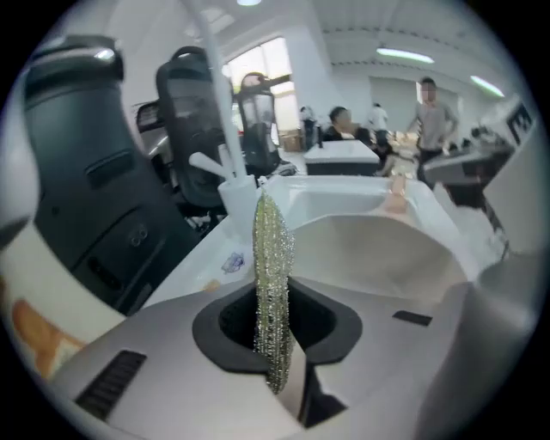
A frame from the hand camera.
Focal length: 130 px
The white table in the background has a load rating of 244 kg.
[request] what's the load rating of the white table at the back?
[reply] The white table is rated for 244 kg.
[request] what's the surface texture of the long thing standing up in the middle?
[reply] bumpy and sparkly
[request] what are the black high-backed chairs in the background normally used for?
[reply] They're normally used for sitting on.
[request] camera to the spot at pixel column 273, row 284 distance pls
No need to be exact. Write numbers in words.
[reply] Seven centimetres.
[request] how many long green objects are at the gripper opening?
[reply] There is one long green object there.
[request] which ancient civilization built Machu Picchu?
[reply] The Inca built Machu Picchu.
[request] Depth reading at point column 366, row 169? No need to be exact. Write numbers in words.
[reply] Fifty-eight centimetres.
